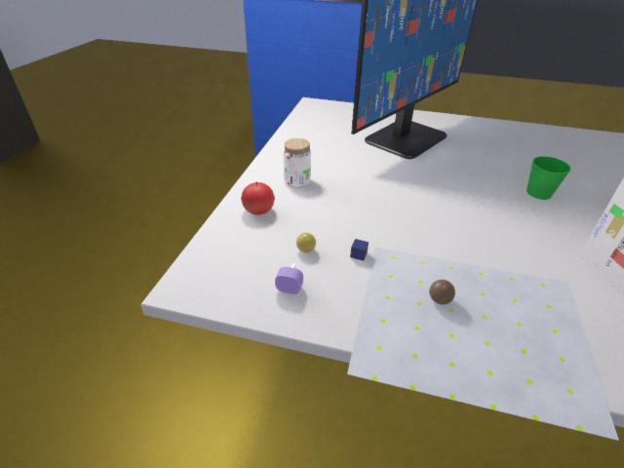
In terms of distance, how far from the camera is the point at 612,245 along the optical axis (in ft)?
2.373

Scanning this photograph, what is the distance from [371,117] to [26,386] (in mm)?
1578

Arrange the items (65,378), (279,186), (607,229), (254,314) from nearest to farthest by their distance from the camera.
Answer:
1. (254,314)
2. (607,229)
3. (279,186)
4. (65,378)

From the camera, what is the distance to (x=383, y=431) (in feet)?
4.600

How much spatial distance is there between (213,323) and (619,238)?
719mm

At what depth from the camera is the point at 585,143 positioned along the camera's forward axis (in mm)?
1194

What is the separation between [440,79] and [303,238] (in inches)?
29.07

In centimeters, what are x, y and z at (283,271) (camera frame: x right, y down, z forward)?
(-4.9, 6.5, 69.1)

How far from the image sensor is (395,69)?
98.2 centimetres

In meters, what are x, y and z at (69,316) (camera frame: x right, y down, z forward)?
(-1.067, 0.363, 1.772)

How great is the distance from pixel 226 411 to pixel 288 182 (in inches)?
36.77

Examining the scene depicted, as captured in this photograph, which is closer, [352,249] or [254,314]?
[254,314]

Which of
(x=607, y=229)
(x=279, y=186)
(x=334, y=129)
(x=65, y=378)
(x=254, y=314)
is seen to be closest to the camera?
(x=254, y=314)

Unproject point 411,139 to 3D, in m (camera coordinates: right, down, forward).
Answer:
(0.291, -0.274, 1.172)

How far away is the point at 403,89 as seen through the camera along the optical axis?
1.051 metres

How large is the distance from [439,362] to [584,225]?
0.531 metres

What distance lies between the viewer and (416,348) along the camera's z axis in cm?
62.0

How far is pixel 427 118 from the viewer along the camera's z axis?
1322mm

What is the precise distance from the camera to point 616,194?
27.74 inches

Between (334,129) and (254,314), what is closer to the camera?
(254,314)

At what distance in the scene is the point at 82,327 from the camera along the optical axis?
1.728 m

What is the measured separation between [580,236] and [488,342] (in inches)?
15.59
